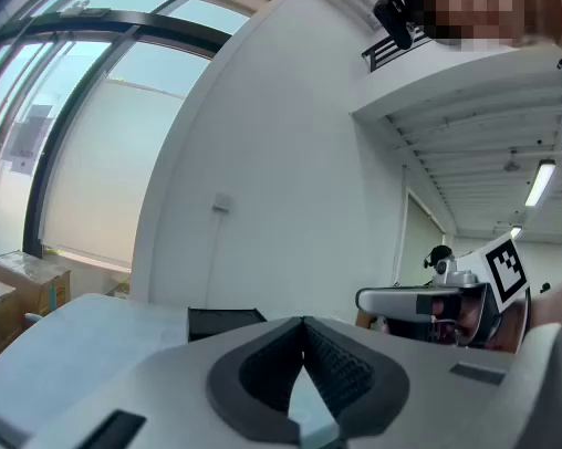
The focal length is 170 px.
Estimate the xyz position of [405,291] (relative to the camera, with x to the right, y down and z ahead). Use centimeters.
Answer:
(12.0, 6.4, 12.9)

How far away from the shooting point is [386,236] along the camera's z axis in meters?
1.71

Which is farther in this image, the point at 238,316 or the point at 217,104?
the point at 217,104

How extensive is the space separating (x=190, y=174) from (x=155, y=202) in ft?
0.71

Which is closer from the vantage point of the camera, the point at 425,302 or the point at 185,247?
the point at 425,302

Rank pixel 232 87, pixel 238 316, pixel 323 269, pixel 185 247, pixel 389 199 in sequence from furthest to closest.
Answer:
pixel 389 199 > pixel 323 269 > pixel 232 87 > pixel 185 247 > pixel 238 316

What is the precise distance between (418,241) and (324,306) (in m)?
3.08

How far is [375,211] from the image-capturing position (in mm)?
1581

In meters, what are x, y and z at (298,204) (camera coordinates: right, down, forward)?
(0.111, -0.136, 1.088)

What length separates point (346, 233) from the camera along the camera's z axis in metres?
1.33

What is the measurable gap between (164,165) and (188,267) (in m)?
0.50

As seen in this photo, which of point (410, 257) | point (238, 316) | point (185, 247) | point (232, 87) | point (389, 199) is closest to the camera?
point (238, 316)

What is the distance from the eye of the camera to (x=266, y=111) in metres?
0.97

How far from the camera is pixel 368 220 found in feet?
4.97

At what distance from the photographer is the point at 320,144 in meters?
1.20

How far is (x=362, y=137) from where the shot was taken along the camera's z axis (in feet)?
4.90

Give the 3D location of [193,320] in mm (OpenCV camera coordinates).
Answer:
(-265, 276, 422)

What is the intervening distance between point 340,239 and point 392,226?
3.352 feet

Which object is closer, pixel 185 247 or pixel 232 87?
pixel 185 247

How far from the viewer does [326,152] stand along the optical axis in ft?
4.04

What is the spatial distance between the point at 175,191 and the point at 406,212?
2.59 metres

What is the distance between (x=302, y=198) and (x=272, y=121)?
0.55 meters

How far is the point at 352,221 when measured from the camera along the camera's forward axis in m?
1.37
